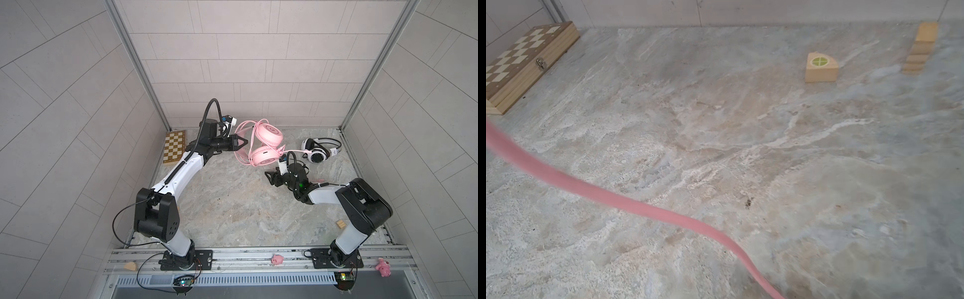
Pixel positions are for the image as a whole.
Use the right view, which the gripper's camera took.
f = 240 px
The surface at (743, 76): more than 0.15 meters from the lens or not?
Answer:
Yes.
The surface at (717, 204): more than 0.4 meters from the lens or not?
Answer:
No.
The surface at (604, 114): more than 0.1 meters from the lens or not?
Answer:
Yes.
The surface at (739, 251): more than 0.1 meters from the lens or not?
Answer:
Yes.
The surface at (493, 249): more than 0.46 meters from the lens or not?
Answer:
No.
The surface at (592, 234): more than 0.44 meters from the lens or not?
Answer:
No.
